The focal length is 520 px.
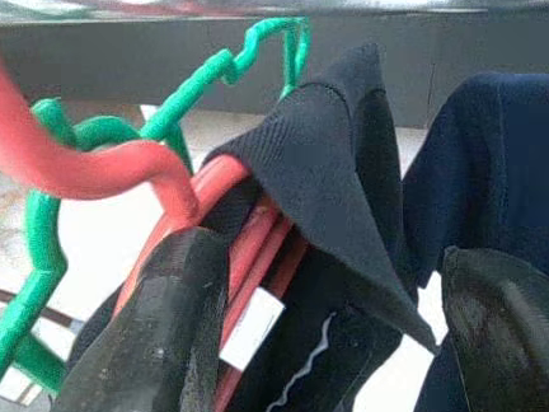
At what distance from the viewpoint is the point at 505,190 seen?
0.259 metres

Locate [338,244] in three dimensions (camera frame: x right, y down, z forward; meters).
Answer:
(0.017, 0.010, 0.134)

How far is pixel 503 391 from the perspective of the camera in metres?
0.073

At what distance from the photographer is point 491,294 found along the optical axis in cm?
7.8

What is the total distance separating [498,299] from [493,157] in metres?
0.193

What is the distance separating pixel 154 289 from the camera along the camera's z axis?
0.073 metres

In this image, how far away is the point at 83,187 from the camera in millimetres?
79

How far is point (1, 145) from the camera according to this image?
0.069m

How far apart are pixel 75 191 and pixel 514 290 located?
67mm

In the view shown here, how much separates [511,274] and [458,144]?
0.210 metres

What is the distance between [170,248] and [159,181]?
0.065ft

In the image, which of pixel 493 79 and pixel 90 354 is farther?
pixel 493 79

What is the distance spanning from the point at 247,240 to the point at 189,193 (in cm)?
2.8

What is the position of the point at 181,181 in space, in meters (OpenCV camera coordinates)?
(-0.018, -0.005, 0.103)

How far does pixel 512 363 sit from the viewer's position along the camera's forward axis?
70 millimetres

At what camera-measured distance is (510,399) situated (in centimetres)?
7.1

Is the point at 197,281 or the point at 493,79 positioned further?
the point at 493,79

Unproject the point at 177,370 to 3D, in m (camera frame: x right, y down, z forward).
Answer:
(-0.012, 0.020, 0.061)

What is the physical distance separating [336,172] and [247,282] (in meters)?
0.037

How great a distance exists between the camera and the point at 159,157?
9.7 centimetres
